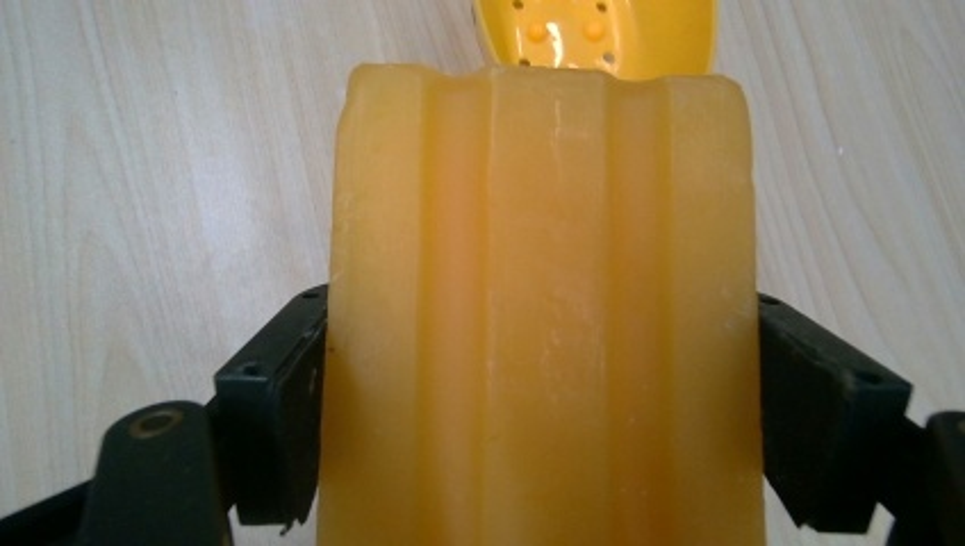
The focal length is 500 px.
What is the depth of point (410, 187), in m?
0.075
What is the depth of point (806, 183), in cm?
21.2
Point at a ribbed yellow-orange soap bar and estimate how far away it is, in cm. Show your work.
Position in the image: (540, 417)
Edges: (331, 305), (754, 305)
Span in the image = 754 - 331 = 423 px
Actual span: about 6.4 cm
Distance = focal length * actual span / span in the image = 500 * 6.4 / 423 = 7.6 cm
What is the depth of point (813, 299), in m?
0.205
